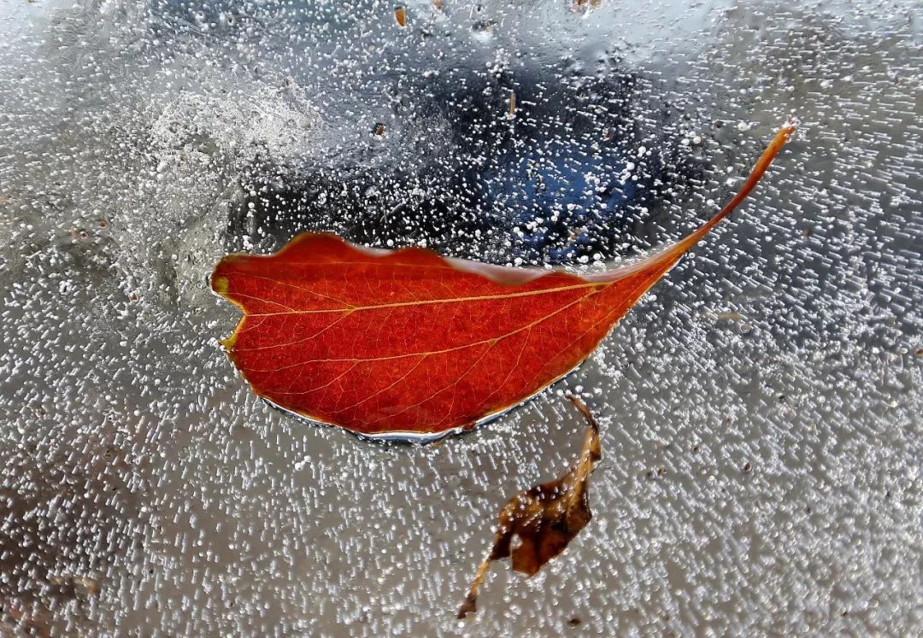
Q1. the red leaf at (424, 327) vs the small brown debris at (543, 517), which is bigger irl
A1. the red leaf

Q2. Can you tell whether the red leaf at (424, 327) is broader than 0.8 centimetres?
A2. yep

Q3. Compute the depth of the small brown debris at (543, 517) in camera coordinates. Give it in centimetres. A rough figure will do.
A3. 7 centimetres

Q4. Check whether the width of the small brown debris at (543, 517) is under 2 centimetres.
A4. yep

